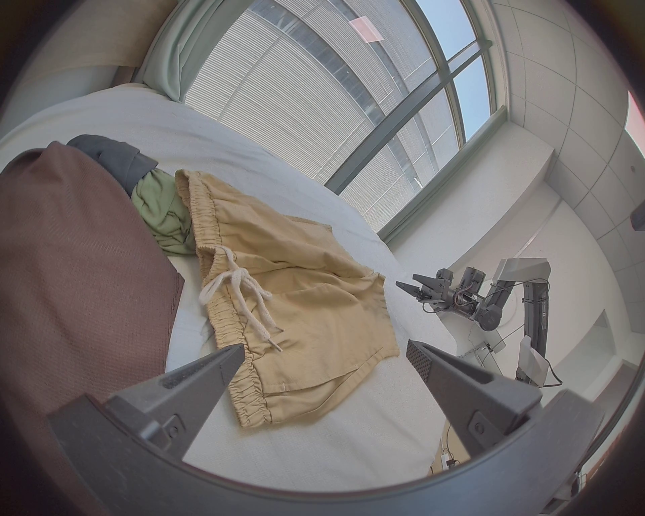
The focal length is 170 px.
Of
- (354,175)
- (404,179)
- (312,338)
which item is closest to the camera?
(312,338)

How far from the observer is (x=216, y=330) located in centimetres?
13.8

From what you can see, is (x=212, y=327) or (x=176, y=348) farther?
(x=212, y=327)

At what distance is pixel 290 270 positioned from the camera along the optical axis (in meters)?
0.264

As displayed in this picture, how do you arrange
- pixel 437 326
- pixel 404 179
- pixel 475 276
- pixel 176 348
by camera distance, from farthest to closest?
pixel 404 179 > pixel 437 326 > pixel 475 276 > pixel 176 348

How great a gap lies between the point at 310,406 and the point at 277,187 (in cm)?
58.0

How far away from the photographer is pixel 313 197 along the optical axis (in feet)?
2.623

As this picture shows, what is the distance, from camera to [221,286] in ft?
0.549

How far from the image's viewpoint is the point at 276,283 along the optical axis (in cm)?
24.1

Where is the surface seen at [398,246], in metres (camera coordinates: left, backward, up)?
(-0.980, -2.115, 0.153)

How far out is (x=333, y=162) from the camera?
1.358 metres

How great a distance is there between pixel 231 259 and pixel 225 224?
0.050 m

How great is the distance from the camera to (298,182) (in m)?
0.814

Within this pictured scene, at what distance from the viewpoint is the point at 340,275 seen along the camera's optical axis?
372 millimetres

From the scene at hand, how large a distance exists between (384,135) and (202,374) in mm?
1652

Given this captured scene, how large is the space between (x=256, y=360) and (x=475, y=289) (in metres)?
0.492

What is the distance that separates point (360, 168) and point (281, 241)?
142.6 cm

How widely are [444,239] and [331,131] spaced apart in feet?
5.490

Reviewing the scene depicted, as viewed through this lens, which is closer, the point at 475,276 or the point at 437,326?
the point at 475,276

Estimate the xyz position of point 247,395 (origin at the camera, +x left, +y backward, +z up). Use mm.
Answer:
(66, -119, -120)

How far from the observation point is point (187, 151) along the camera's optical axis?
0.986 feet

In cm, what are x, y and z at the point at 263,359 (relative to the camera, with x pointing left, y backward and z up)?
(5.9, -15.4, -10.1)

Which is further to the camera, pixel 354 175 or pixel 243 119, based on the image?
pixel 354 175
